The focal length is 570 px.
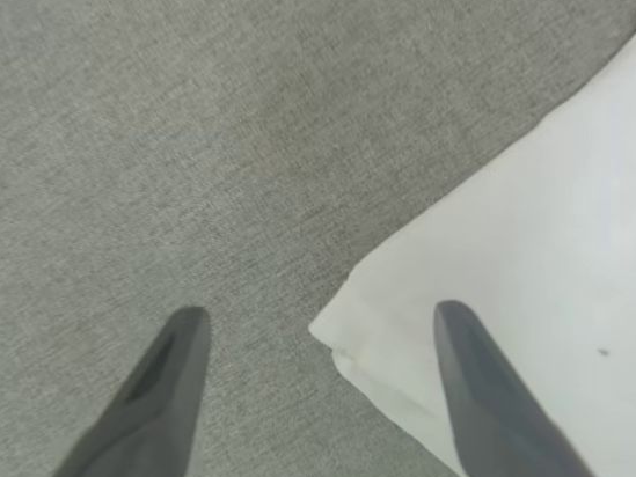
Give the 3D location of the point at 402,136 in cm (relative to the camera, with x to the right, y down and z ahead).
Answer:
(2.5, -3.0, 16.6)

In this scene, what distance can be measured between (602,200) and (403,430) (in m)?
0.088

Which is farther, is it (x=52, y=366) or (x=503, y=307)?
(x=52, y=366)

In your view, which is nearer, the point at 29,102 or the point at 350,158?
the point at 350,158

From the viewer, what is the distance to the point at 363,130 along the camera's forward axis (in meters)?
0.168

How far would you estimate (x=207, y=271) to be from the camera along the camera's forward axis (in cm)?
17.5

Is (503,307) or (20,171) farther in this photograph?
(20,171)

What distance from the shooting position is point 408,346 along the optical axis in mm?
164

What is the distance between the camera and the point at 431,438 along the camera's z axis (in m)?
0.163

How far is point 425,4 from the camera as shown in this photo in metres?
0.167

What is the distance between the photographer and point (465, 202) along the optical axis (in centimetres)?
16.2

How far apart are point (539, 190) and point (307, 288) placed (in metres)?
0.073

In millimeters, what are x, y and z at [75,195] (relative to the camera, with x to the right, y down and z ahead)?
(-77, -14, 184)

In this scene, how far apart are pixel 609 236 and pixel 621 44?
5.4cm

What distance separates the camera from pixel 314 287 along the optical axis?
169 mm

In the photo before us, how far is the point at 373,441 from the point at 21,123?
15.1 centimetres

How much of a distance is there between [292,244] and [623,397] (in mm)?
106

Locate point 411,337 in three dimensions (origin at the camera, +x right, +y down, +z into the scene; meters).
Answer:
(0.028, 0.029, 0.164)

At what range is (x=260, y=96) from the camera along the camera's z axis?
0.570 ft

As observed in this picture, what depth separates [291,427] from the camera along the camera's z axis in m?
0.170

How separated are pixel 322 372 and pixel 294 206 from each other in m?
0.050
